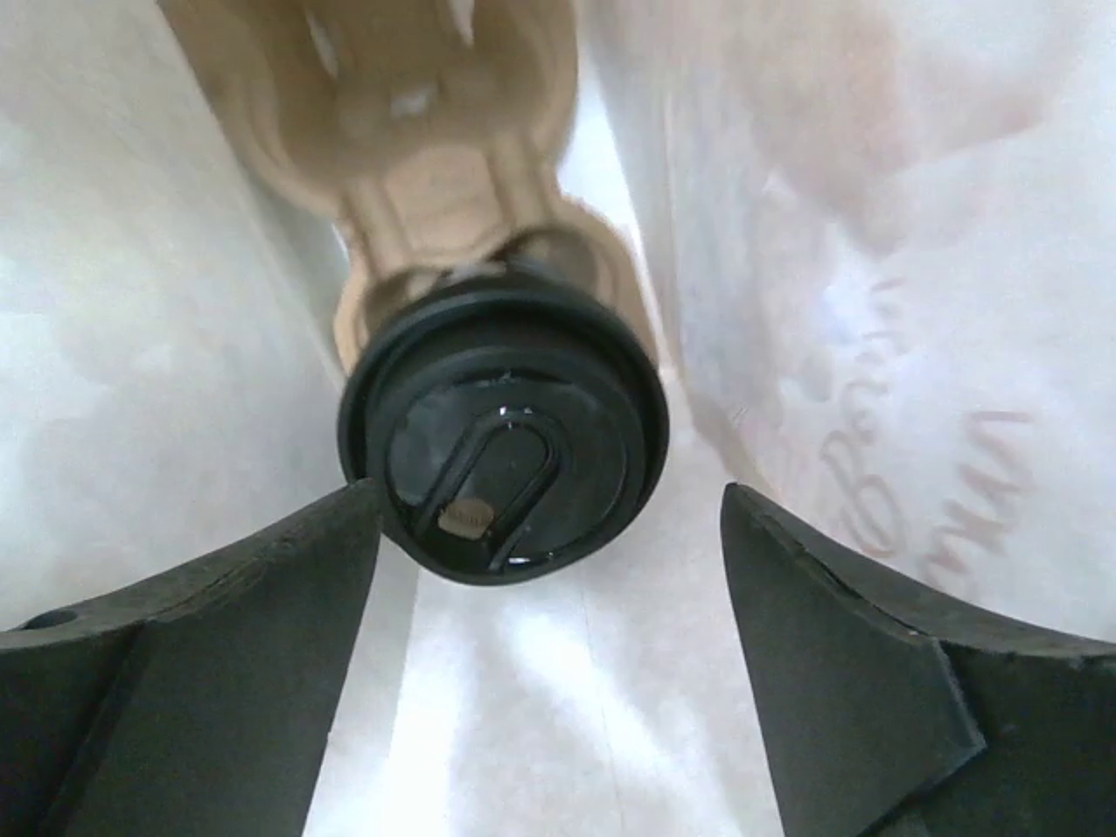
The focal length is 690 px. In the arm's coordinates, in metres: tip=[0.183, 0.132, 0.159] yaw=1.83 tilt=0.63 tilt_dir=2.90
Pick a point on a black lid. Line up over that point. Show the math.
Black lid: pixel (506, 405)
Going straight down, the gripper lands at: (498, 430)
Offset right in the picture: about 0.003 m
Offset up in the picture: about 0.007 m
Picture right, in the arm's axes = (cos(yaw), sin(yaw)) = (cos(1.83), sin(1.83)) = (-0.256, 0.967)
Picture up, in the arm's axes = (-sin(yaw), cos(yaw)) = (-0.967, -0.256)
Move = offset right * picture right + offset up * picture up = 0.003 * (-0.256, 0.967) + 0.007 * (-0.967, -0.256) = (-0.008, 0.001) m
Target = tip + move = (0.183, 0.132) + (-0.008, 0.001) = (0.175, 0.133) m
Length of the move = sqrt((-0.008)^2 + 0.001^2) = 0.008 m
Already lined up (within 0.02 m)? 0.008 < 0.02, so yes
